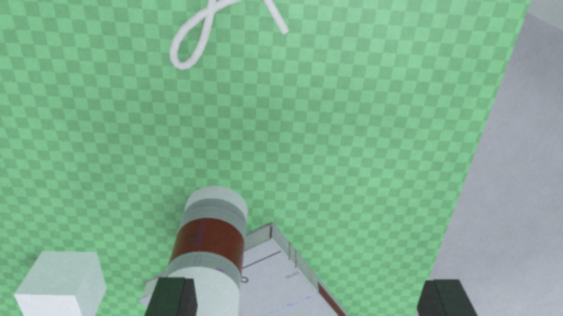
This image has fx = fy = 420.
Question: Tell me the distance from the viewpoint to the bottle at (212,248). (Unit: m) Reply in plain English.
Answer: 0.262 m from the camera.

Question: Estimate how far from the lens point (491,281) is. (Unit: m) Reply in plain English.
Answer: About 1.356 m from the camera.

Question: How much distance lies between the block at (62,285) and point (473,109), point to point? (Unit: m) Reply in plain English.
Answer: I get 0.323 m.

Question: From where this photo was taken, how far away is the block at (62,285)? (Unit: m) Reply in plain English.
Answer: Approximately 0.322 m.

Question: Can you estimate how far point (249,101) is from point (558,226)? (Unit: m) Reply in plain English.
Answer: 1.281 m or so.

